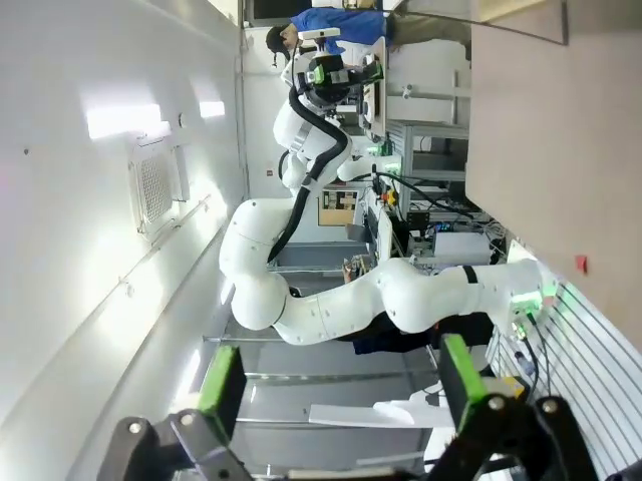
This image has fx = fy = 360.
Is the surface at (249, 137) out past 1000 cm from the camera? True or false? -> false
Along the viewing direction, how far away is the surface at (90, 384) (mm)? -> About 1771 mm from the camera.
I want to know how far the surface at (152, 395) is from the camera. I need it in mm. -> I'd say 2589 mm.
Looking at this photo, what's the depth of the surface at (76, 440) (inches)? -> Around 59.7 in.
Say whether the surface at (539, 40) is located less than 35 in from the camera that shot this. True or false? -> true
